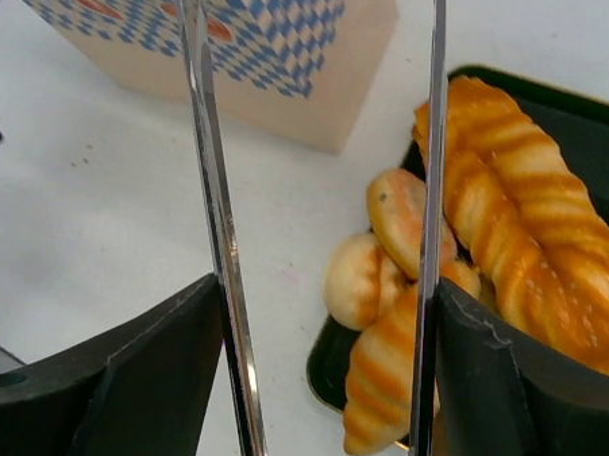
Input: Can you confirm the jaws are lined up with the bag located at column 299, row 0 to within 30 millimeters?
1. No
2. Yes
Output: 1. No
Input: side-to-side offset of the orange fake bread located at column 365, row 282 from fingertips
In mm, please.
Output: 17 millimeters to the right.
Input: how far is the hand from the brown croissant located at column 517, row 208 at the finger tips
1. 431 millimeters
2. 259 millimeters
3. 93 millimeters
4. 155 millimeters
Output: 2. 259 millimeters
Input: how much further does the gripper need to advance to be level with the tray located at column 605, row 140
1. 1200 millimeters
2. 2619 millimeters
3. 550 millimeters
4. 252 millimeters
Output: 4. 252 millimeters
Input: How far forward until the jaws are level with the bag?
1. 517 millimeters
2. 59 millimeters
3. 251 millimeters
4. 122 millimeters
Output: 3. 251 millimeters
Input: What lateral offset separates the tray located at column 605, row 140 from the gripper's fingertips?
1. 217 millimeters to the left
2. 217 millimeters to the right
Output: 2. 217 millimeters to the right
Input: By how much should the gripper move forward to bring its tips level with the orange fake bread located at column 365, row 282?
1. 274 millimeters
2. 128 millimeters
3. 60 millimeters
4. 28 millimeters
Output: 2. 128 millimeters
